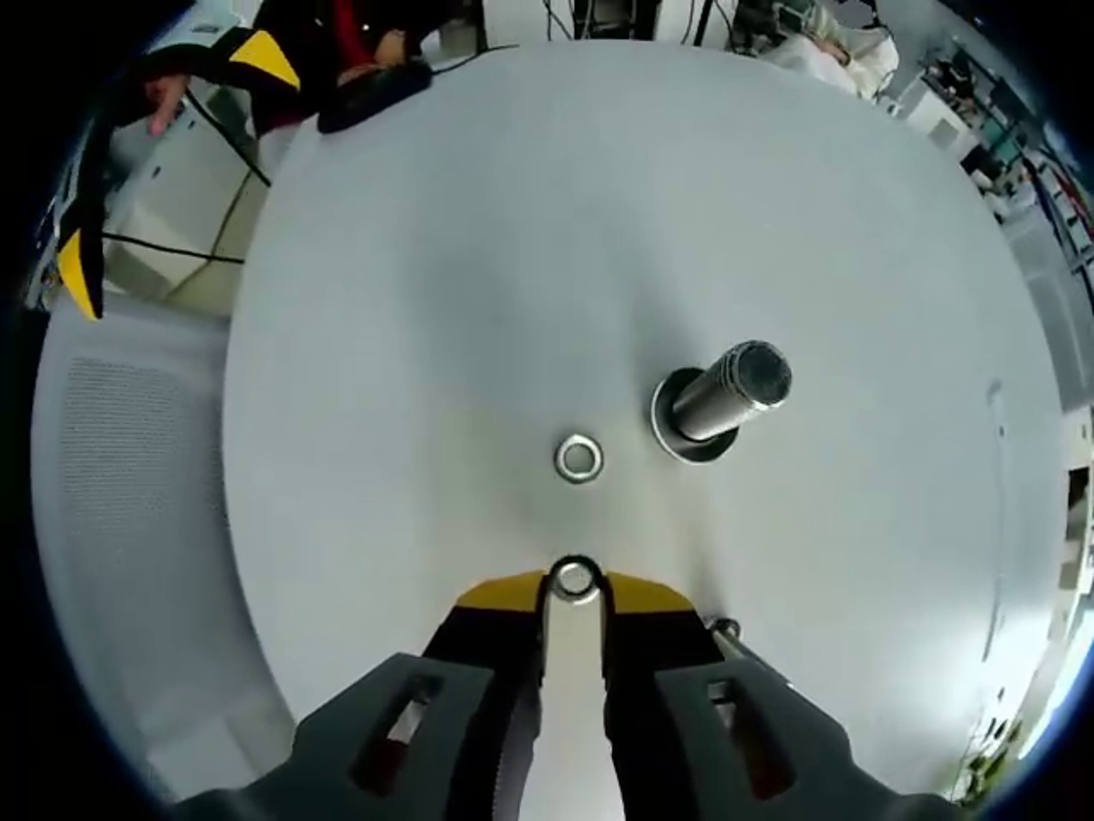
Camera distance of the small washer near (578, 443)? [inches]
Approximately 5.6 in.

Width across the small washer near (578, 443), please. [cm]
Approximately 1.9 cm.

